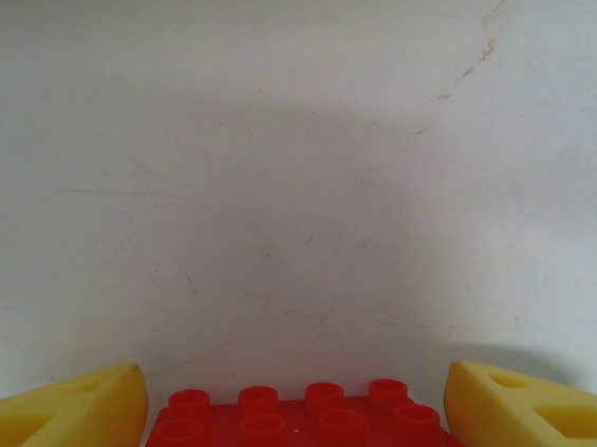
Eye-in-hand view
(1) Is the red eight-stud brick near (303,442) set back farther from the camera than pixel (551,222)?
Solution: no
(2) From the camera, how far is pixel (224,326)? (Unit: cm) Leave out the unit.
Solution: 10.2
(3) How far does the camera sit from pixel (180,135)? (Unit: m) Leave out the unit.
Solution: 0.102
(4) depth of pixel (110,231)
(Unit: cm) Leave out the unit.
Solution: 9.8
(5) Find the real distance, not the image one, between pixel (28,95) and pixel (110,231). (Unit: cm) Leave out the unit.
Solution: 3.7
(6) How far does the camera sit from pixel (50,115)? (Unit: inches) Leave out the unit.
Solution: 3.8
